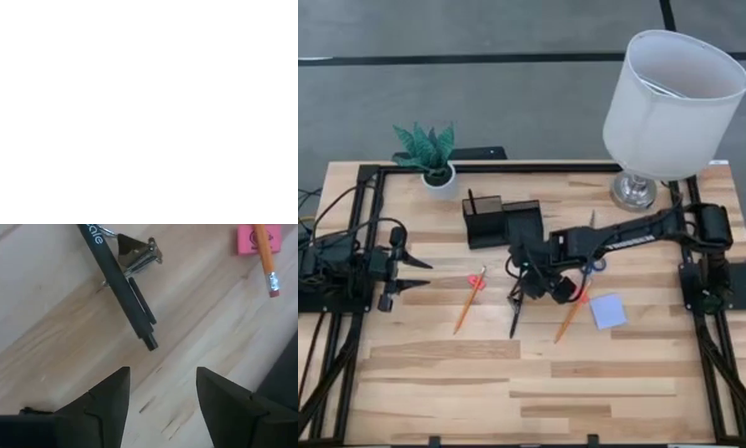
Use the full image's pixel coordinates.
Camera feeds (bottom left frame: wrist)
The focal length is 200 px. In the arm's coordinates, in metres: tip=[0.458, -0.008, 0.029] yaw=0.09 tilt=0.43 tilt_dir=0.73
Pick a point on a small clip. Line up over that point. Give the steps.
Small clip: pixel (138, 254)
Spot straight below the gripper: (139, 359)
Gap right in the image ≈ -0.012 m
Gap up in the image ≈ 0.062 m
Image right, in the arm's axes = (cos(yaw), sin(yaw)) = (cos(0.09), sin(0.09)) = (0.996, 0.090)
Image up, in the arm's axes = (-sin(yaw), cos(yaw)) = (-0.090, 0.996)
Move = gap right · image right + gap up · image up = -0.012 · (0.996, 0.090) + 0.062 · (-0.090, 0.996) = (-0.018, 0.061) m
New position = tip + move = (0.458, -0.008) + (-0.018, 0.061) = (0.440, 0.053) m
Distance to move = √((-0.018)² + 0.061²) = 0.064 m
Lined up before the move (within 0.02 m)? 0.064 ≥ 0.02, so no
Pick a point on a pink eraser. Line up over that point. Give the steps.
Pink eraser: pixel (245, 241)
Spot straight below the gripper: (139, 359)
Gap right in the image ≈ 0.083 m
Gap up in the image ≈ 0.089 m
Image right, in the arm's axes = (cos(yaw), sin(yaw)) = (cos(0.09), sin(0.09)) = (0.996, 0.090)
Image up, in the arm's axes = (-sin(yaw), cos(yaw)) = (-0.090, 0.996)
Move = gap right · image right + gap up · image up = 0.083 · (0.996, 0.090) + 0.089 · (-0.090, 0.996) = (0.075, 0.096) m
New position = tip + move = (0.458, -0.008) + (0.075, 0.096) = (0.533, 0.088) m
Distance to move = √(0.075² + 0.096²) = 0.122 m
Lined up before the move (within 0.02 m)? 0.122 ≥ 0.02, so no
